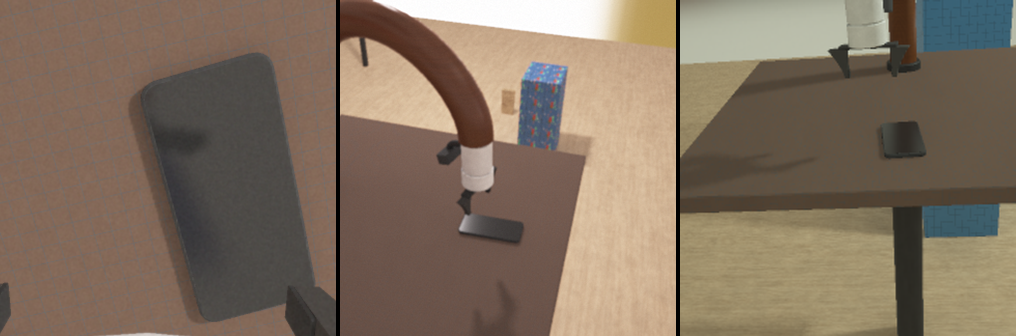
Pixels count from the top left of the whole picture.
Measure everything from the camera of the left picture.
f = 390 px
Operator: What's the distance from my viewpoint to the spot at pixel (202,326)? Answer in centimeters. Roughly is fine. Tell me briefly.
Robot: 24 cm from the camera.
Operator: How distant is the phone seen at (230,184) from the spot at pixel (184,15)? Answer in centimeters. Roughly is fine. Tell me briefly.
Robot: ~9 cm
Operator: Estimate how far from the lens the phone seen at (230,184) is. Answer in centimeters. Roughly is fine. Tell me briefly.
Robot: 22 cm.
Operator: How far off is the spot at pixel (311,37) from whoever took this picture? Answer in centimeters. Roughly is fine. Answer in a sentence.
Robot: The spot at pixel (311,37) sits about 21 cm away.
Operator: what is distance between the spot at pixel (15,282) and the spot at pixel (202,326)
Answer in centimeters. Roughly is fine. Tell me briefly.
Robot: Just about 12 cm.
Operator: what is distance of the spot at pixel (300,88) to the camera
Answer in centimeters. Roughly is fine. Tell me briefly.
Robot: 21 cm.
